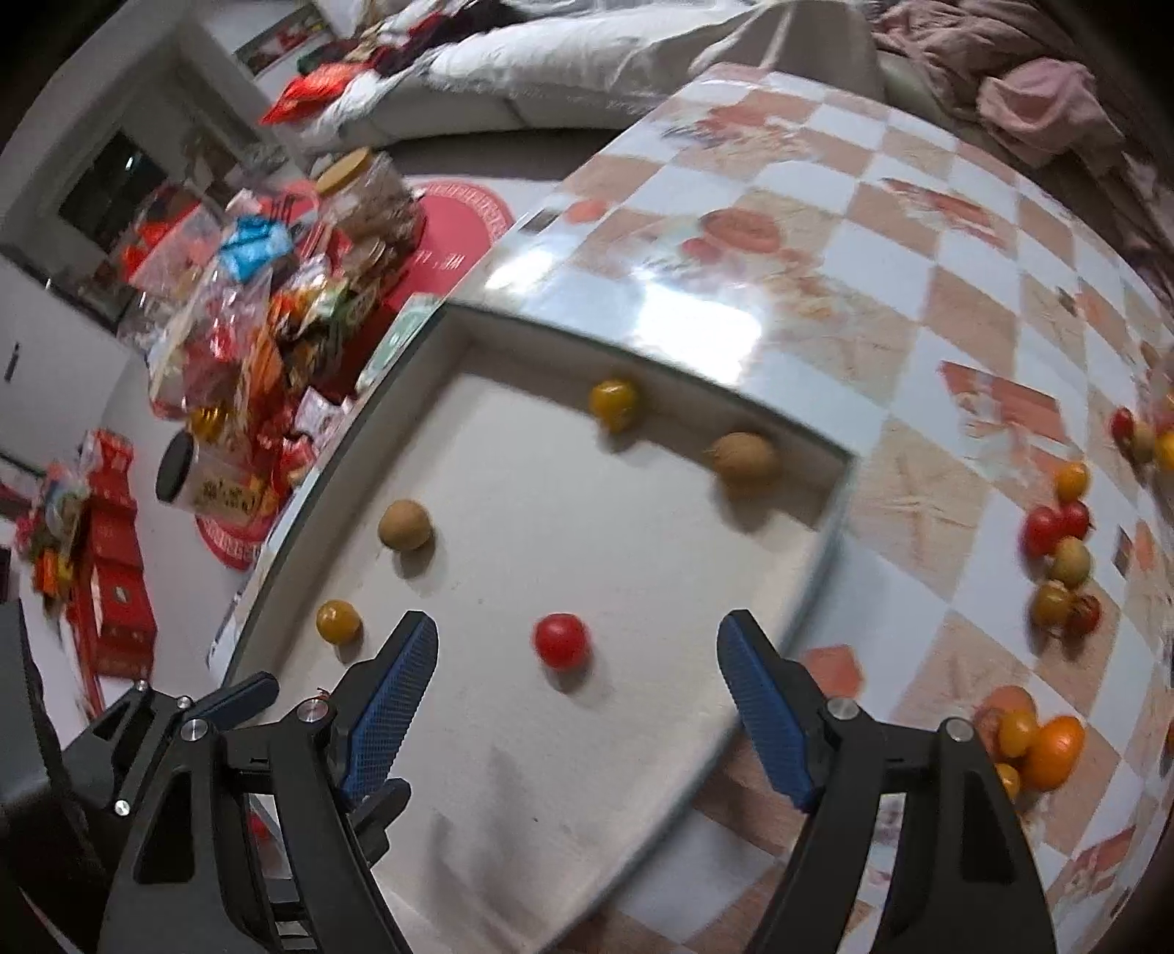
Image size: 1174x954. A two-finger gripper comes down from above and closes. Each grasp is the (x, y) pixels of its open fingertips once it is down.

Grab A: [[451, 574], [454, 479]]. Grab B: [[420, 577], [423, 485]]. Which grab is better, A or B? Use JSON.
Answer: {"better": "B", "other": "slips"}

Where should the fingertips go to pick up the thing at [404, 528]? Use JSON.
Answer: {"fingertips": [[395, 576], [436, 487]]}

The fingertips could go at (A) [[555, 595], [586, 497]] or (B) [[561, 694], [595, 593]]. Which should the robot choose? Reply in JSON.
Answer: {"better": "B", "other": "misses"}

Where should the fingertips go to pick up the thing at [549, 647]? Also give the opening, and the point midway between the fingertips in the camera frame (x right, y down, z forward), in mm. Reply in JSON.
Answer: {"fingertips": [[517, 641], [619, 638]], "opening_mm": 42, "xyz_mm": [-4, 55, 171]}

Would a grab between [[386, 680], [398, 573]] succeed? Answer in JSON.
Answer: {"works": false, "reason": "misses"}

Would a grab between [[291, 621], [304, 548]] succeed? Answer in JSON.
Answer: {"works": false, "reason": "misses"}

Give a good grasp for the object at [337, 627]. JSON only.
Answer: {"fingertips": [[343, 664], [351, 582]]}

